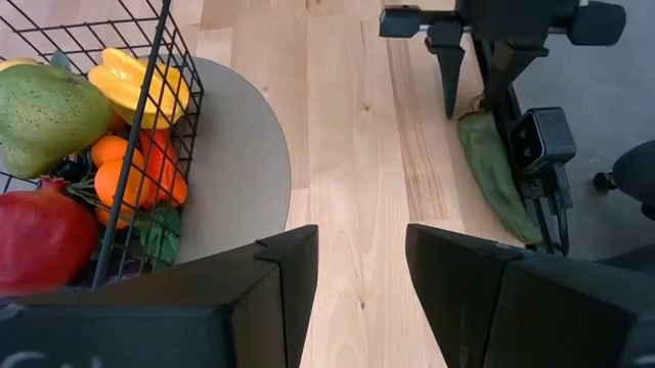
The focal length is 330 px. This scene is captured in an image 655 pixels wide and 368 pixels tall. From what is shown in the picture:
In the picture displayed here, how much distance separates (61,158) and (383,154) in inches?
11.59

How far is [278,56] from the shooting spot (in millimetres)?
419

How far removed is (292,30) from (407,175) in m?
0.26

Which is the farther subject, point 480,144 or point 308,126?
point 308,126

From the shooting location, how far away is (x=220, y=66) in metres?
0.42

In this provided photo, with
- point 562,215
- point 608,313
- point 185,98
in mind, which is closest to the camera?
point 608,313

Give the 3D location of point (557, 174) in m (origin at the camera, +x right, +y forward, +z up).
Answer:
(0.184, 0.267, 0.011)

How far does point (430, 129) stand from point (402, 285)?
16.6 cm

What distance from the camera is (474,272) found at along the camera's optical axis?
68 millimetres

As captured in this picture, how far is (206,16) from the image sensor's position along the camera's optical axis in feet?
1.53

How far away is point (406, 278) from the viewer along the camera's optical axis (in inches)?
11.47

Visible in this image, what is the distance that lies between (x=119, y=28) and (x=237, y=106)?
25.6 centimetres

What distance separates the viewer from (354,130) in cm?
36.0

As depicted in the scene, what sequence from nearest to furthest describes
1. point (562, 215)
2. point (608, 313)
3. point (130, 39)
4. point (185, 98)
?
point (608, 313), point (562, 215), point (185, 98), point (130, 39)

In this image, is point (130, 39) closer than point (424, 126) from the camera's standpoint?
No

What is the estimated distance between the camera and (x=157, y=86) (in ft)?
1.02

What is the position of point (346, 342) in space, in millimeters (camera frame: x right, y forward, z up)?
(13, 276, -130)

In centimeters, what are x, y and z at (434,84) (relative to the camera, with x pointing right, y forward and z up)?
(11.8, 37.5, 11.7)

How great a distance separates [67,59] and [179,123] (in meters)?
0.15

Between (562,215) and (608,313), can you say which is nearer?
(608,313)

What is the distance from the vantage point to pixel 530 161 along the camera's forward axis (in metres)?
0.28

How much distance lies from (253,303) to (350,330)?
0.843ft

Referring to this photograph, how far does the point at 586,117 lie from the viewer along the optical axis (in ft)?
3.21
